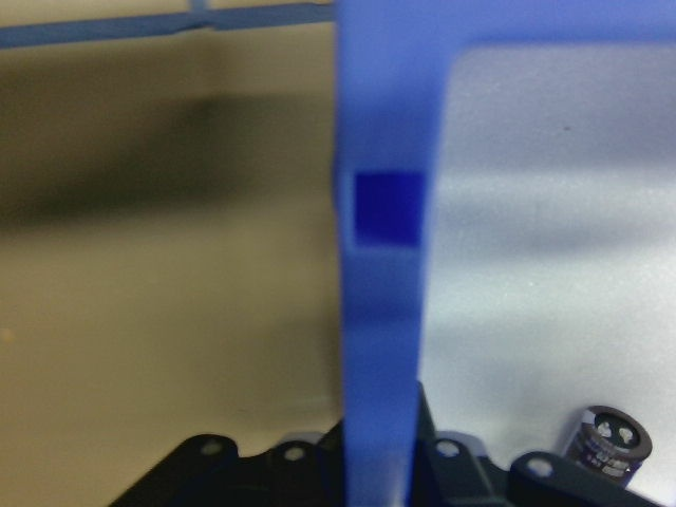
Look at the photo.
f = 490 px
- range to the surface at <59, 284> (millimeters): 289
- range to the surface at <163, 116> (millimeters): 261
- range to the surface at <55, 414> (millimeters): 318
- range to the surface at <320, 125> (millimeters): 268
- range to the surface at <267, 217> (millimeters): 283
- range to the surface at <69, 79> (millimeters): 253
